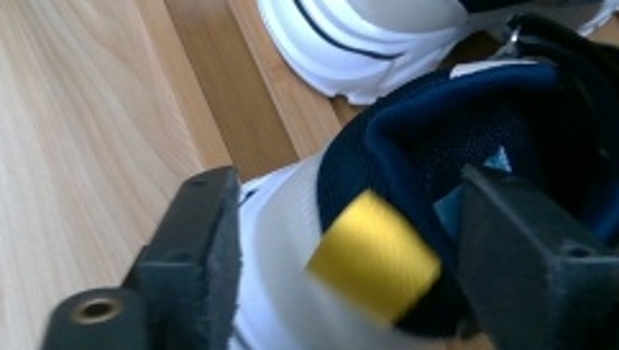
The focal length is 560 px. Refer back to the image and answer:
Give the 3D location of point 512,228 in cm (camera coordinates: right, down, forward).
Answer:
(2.9, 0.8, 8.1)

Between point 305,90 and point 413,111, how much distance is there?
9.3 centimetres

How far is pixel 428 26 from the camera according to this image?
20.7 centimetres

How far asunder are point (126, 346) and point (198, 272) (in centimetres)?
1.4

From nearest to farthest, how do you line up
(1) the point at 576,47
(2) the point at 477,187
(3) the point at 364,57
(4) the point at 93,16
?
(2) the point at 477,187 < (1) the point at 576,47 < (3) the point at 364,57 < (4) the point at 93,16

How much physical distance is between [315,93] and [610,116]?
0.388 feet

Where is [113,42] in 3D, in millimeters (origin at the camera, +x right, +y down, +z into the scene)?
(-150, -102, 422)

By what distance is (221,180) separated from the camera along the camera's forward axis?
0.098 metres

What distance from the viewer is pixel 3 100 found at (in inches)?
15.24

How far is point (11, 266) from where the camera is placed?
358 mm

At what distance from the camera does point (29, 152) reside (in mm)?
382

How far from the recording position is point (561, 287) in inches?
2.76

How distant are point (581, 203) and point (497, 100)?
38 millimetres

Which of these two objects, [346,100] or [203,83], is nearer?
[346,100]

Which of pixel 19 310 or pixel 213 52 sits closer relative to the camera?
pixel 19 310

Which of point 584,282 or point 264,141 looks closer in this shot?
point 584,282

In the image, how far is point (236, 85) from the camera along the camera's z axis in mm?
433

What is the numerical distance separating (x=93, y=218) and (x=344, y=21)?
0.251 metres

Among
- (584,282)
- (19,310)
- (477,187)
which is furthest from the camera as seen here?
(19,310)

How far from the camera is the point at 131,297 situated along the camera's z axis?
0.227 feet

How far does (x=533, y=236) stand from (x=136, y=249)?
0.344 m

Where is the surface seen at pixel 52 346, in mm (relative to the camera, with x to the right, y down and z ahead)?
(-28, 19, 61)

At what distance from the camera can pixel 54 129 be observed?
1.284ft
